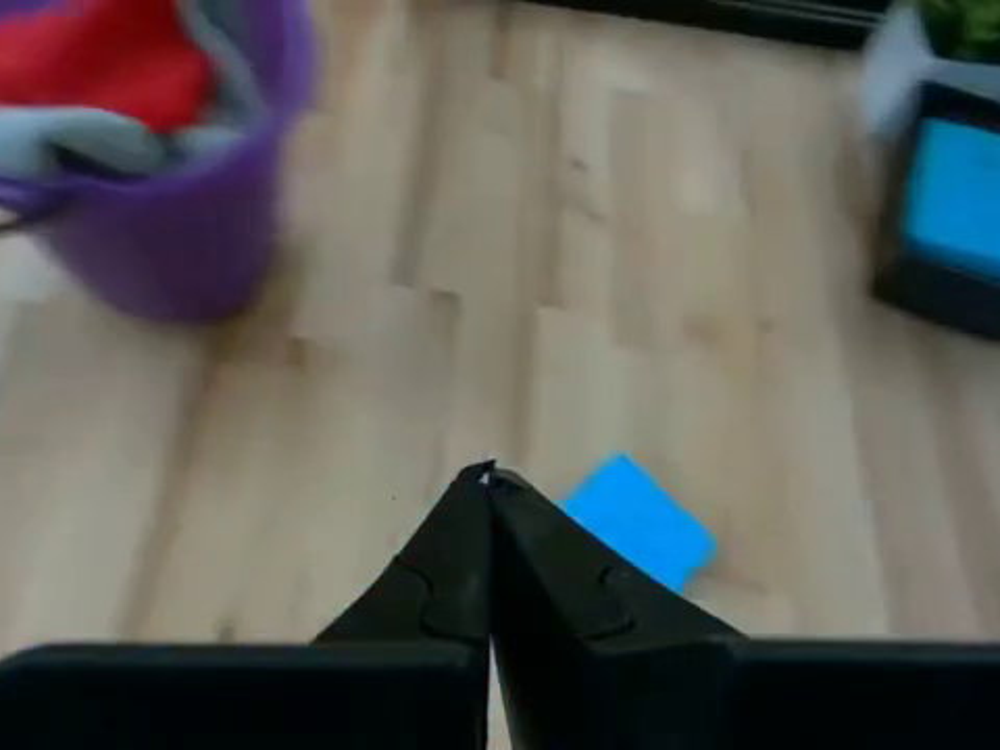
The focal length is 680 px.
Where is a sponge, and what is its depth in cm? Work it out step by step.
Location: (638, 519)
Endpoints: (589, 476), (699, 568)
Apparent span = √((699 − 589)² + (568 − 476)²) = 143 px
Real span ≈ 6.3 cm
Distance = focal length × real span / apparent span = 680 × 6.3 / 143 = 30.0 cm
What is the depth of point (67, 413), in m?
0.329
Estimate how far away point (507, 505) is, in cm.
9.0
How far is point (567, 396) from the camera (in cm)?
35.4
